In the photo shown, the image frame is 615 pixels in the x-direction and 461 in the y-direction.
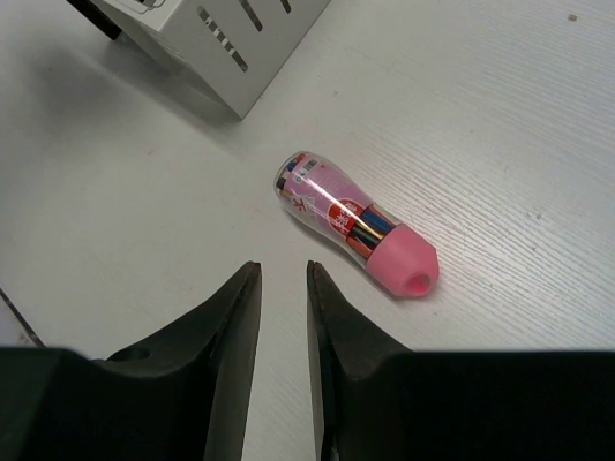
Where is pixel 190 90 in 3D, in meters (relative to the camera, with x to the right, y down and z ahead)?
(-0.115, -0.138, 0.439)

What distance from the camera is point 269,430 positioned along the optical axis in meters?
0.33

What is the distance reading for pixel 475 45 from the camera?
0.36 metres

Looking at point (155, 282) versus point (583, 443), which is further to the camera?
point (155, 282)

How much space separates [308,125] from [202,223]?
0.13 meters

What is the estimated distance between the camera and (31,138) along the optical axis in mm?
498

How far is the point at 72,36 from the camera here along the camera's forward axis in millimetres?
520

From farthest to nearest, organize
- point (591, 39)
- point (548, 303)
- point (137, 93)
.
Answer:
point (137, 93)
point (591, 39)
point (548, 303)

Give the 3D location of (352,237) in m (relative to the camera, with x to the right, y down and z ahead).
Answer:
(0.031, 0.005, 0.309)

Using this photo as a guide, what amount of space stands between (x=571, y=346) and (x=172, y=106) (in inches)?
15.38

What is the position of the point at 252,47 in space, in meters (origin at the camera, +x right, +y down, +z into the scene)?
(-0.046, -0.150, 0.367)

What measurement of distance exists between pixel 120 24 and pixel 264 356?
0.30 m

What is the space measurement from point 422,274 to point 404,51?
0.639 ft

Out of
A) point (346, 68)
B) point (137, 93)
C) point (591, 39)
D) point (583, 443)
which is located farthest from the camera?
point (137, 93)

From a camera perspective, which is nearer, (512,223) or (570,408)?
(570,408)

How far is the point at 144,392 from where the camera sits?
0.177 feet

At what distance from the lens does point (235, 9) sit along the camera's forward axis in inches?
13.06

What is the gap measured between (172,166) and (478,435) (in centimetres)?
42.2

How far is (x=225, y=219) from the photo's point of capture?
15.34 inches

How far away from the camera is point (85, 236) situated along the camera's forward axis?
1.429 ft

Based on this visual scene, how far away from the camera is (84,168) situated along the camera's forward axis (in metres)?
0.46

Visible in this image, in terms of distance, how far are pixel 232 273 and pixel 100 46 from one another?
47.8 centimetres

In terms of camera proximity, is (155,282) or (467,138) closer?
(467,138)
